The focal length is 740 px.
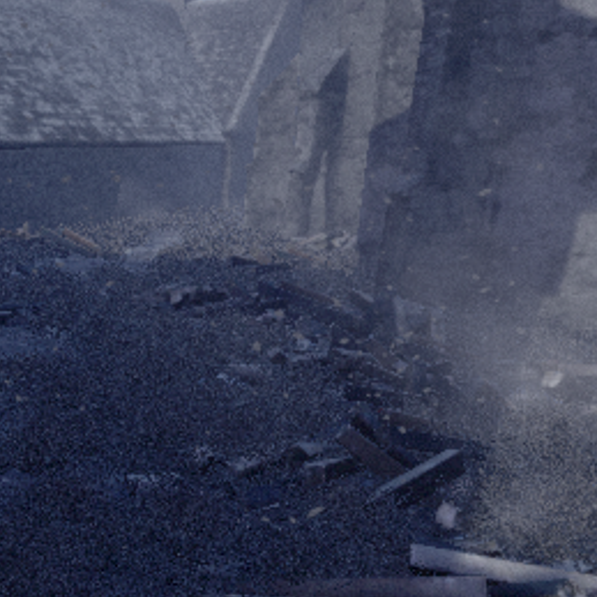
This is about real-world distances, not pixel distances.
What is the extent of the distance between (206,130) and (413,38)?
16582 mm

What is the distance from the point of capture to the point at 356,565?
4.86m

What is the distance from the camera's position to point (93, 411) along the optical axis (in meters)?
7.12

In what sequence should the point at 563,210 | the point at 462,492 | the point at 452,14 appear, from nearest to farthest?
the point at 462,492 < the point at 452,14 < the point at 563,210

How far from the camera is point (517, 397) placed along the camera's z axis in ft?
30.9

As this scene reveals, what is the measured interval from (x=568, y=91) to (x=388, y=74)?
4161 mm

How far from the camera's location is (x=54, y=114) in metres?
23.0

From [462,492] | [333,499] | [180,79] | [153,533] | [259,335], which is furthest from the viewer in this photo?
[180,79]

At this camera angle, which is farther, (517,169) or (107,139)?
(107,139)

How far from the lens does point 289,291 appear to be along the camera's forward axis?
13.1m

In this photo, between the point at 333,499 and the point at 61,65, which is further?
the point at 61,65

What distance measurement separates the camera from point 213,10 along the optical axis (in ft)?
126

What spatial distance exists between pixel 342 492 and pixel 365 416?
53.3 inches

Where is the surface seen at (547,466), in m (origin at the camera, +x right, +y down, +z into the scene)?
(1.98, 1.44, 6.51)

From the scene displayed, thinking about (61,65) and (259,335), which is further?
(61,65)

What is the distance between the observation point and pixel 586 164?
13135mm

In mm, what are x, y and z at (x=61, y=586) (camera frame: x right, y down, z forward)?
(-1471, 1797, 4217)

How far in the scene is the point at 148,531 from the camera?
5459 millimetres

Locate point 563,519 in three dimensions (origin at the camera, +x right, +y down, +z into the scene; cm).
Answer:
(188, 166, 573)

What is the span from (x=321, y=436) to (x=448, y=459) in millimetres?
1213

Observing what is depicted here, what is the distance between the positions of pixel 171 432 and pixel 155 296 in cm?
642

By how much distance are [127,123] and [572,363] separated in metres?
20.1

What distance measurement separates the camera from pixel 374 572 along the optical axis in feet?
16.2
